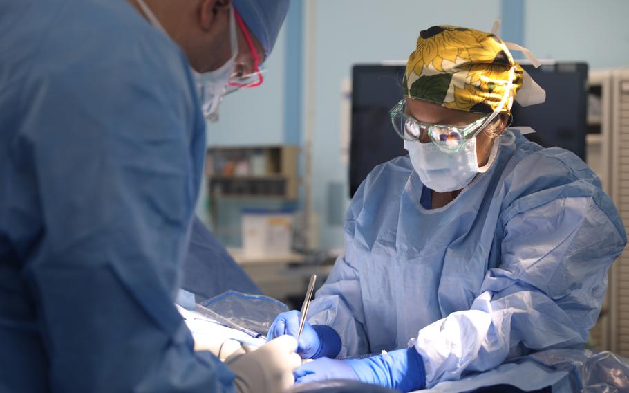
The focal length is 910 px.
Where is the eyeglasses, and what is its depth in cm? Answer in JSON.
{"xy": [433, 130], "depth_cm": 154.2}
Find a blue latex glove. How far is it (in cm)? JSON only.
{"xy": [309, 337], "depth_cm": 149.4}
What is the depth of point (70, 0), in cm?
111.5
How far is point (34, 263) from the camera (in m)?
1.014
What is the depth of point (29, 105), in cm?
103.8
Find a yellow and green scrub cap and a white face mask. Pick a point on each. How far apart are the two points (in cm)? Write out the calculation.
Yellow and green scrub cap: pixel (462, 70), depth ≈ 150.5 cm
White face mask: pixel (447, 165), depth ≈ 156.4 cm
Difference in the image plane ≈ 15.4 cm
Depth difference = 156.4 - 150.5 = 5.9 cm
Total distance = √(difference in the image plane² + depth difference²) = √(15.4² + 5.9²) = 16.5 cm
